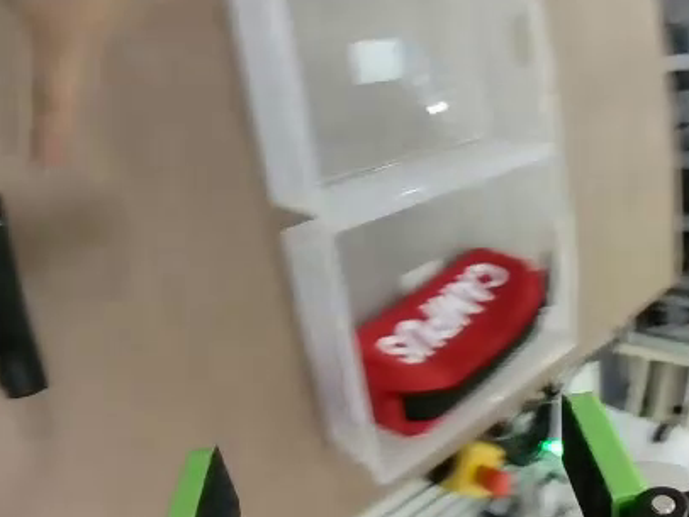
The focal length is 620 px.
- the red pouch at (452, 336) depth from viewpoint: 20.2 inches
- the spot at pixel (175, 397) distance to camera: 16.8 inches
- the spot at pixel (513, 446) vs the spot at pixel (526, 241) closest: The spot at pixel (526, 241)
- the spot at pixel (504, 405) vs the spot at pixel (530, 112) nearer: The spot at pixel (530, 112)
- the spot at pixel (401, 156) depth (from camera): 21.0 inches
